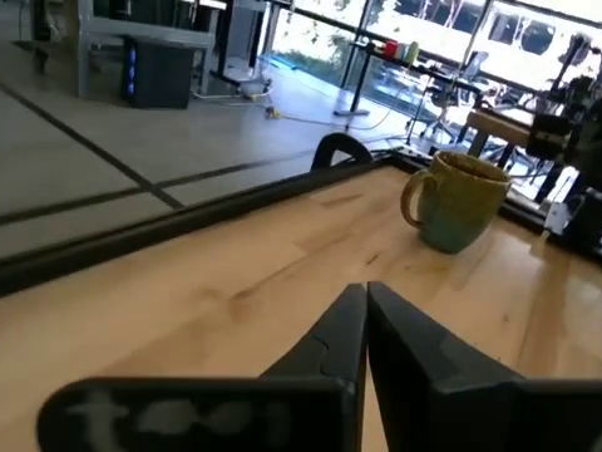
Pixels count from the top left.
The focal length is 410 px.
the depth at point (123, 358)?
A) 17.1 inches
B) 10.9 inches
C) 4.4 inches
D) 7.0 inches
Answer: B) 10.9 inches
Camera distance of point (104, 150)?
A) 195.8 inches
B) 30.2 inches
C) 56.4 inches
D) 105.1 inches
Answer: D) 105.1 inches
Of point (147, 62) and point (72, 290), which sits deeper in the scene?
A) point (147, 62)
B) point (72, 290)
Answer: A) point (147, 62)
